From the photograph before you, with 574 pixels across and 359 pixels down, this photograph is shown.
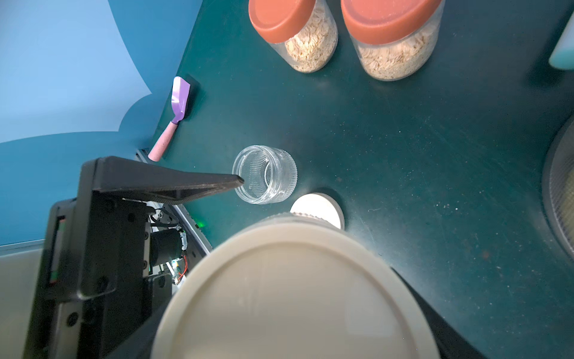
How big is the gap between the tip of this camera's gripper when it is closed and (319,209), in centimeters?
18.9

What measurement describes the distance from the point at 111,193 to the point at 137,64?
20.65 inches

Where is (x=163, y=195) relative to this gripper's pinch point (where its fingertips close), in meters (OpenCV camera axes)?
(-0.079, -0.034, 0.031)

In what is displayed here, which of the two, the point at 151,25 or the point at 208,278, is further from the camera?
the point at 151,25

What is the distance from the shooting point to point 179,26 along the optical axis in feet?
1.624

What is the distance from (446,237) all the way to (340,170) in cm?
13.8

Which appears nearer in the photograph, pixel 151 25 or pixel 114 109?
pixel 151 25

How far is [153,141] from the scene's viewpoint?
22.91 inches

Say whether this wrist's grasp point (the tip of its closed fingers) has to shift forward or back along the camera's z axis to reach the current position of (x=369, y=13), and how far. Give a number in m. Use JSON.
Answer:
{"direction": "forward", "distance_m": 0.074}

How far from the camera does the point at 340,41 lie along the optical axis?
29.7 centimetres

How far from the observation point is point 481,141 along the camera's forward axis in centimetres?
21.2

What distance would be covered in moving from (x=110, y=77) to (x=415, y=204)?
0.660 metres

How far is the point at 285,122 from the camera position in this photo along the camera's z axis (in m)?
0.338

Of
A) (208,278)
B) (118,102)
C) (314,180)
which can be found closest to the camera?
(208,278)

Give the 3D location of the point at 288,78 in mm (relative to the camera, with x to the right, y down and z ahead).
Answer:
(1, -141, 340)

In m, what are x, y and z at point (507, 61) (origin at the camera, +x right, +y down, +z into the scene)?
(0.225, -0.101, 0.204)

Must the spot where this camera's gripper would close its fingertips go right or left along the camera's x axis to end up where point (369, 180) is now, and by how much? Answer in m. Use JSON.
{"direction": "right", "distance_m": 0.108}

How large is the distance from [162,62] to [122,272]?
21.82 inches

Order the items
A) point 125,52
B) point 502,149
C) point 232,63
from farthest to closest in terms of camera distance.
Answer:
point 125,52 → point 232,63 → point 502,149

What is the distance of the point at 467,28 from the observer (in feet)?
0.730

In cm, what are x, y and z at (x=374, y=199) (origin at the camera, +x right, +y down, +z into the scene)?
(11.4, 3.8, 26.2)

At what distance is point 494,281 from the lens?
202 millimetres

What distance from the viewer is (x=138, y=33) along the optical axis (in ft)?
1.506

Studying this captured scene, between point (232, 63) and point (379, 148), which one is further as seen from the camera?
point (232, 63)

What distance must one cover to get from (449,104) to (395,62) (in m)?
0.079

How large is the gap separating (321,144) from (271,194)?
0.102 metres

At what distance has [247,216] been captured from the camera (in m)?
0.369
